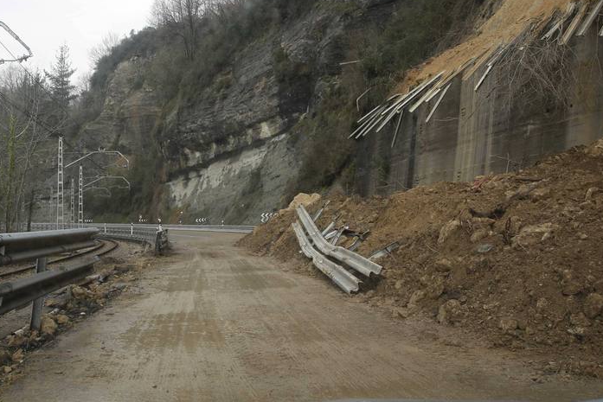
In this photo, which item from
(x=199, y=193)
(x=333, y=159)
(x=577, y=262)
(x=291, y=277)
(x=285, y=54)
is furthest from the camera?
(x=199, y=193)

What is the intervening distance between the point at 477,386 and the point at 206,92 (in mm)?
52705

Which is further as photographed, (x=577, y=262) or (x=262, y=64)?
(x=262, y=64)

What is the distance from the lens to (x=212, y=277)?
13.5 m

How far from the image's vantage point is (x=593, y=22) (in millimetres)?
12036

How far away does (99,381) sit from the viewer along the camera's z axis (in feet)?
16.4

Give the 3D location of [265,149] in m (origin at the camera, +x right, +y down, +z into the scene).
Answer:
(-2.81, -3.80, 47.05)

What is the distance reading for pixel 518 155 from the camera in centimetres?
1395

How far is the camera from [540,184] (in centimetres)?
958

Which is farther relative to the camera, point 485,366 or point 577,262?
point 577,262

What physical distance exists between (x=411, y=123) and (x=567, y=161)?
10.2 m

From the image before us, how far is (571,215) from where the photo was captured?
810 centimetres

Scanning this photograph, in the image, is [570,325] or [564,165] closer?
[570,325]

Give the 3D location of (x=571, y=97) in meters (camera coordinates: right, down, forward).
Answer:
(4.86, -1.90, 12.34)

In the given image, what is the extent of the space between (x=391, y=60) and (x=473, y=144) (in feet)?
32.2

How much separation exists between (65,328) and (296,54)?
38042mm

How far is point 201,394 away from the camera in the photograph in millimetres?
4691

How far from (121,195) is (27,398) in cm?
7258

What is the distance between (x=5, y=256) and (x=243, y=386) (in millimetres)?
2318

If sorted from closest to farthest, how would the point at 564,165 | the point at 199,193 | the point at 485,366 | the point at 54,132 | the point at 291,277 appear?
the point at 485,366, the point at 564,165, the point at 291,277, the point at 54,132, the point at 199,193

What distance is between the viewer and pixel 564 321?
6583mm

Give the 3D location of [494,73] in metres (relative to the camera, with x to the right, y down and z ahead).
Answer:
(4.32, -2.93, 15.15)

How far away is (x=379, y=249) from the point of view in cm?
1157
